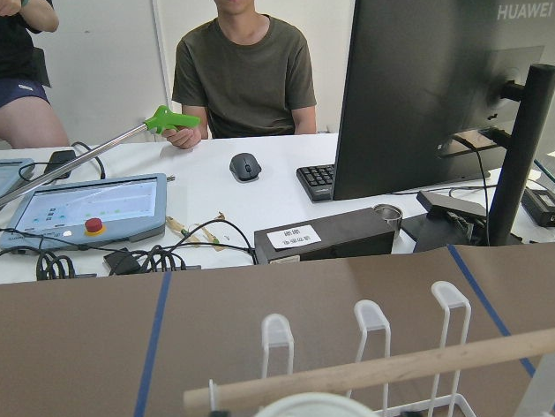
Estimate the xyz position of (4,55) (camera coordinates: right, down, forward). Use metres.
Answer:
(-0.869, -0.488, 1.296)

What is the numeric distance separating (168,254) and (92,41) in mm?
1860

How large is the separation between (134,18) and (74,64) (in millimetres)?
401

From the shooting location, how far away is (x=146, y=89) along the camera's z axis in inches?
87.69

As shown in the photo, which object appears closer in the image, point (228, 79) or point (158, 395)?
point (158, 395)

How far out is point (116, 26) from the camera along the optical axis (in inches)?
80.46

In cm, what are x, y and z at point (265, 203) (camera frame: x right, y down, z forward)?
(-2.7, -1.1, 89.6)

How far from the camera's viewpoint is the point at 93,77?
7.055ft

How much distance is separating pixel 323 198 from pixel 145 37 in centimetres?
165.8

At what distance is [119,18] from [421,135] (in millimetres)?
1917

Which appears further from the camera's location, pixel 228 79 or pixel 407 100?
pixel 228 79

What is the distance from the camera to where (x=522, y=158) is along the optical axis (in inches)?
24.24

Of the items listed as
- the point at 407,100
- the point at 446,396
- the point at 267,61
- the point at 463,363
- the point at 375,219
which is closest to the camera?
the point at 463,363

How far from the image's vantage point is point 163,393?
407 mm

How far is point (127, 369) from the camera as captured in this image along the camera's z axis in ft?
1.411

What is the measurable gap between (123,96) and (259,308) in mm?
2046

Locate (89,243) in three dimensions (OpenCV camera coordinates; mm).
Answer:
(-341, 63, 742)

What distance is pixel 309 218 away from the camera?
84.7 cm

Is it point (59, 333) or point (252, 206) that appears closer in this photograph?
point (59, 333)

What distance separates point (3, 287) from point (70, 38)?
1910 millimetres

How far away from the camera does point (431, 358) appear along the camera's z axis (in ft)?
0.764

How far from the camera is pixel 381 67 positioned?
53.6cm

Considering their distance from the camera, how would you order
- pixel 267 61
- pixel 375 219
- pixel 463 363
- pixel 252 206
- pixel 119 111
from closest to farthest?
pixel 463 363 < pixel 375 219 < pixel 252 206 < pixel 267 61 < pixel 119 111
